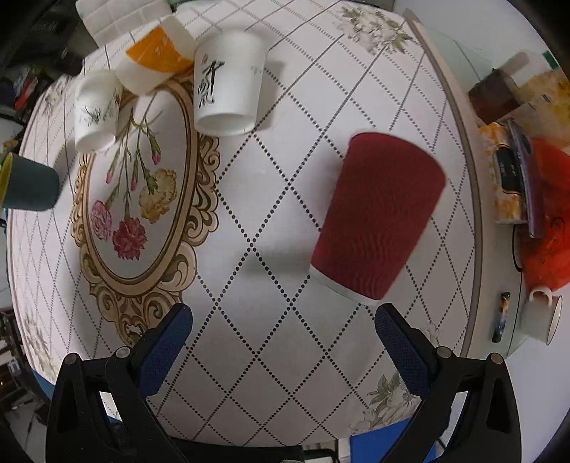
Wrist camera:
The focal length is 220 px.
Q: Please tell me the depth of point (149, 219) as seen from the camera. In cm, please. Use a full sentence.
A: From the lens, point (149, 219) is about 18.6 centimetres away.
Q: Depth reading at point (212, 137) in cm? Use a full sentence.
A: Point (212, 137) is at a depth of 18.9 centimetres.
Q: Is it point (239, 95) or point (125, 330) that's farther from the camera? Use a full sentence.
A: Between point (239, 95) and point (125, 330), the more distant from the lens is point (125, 330).
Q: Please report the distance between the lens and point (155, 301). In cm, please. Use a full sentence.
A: In camera coordinates, point (155, 301) has a depth of 18.7 centimetres.
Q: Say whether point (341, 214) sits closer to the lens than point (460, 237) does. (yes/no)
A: yes
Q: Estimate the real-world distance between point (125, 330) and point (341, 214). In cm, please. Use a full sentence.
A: Measured in 3D, the distance from point (125, 330) to point (341, 214) is 25.1 centimetres.
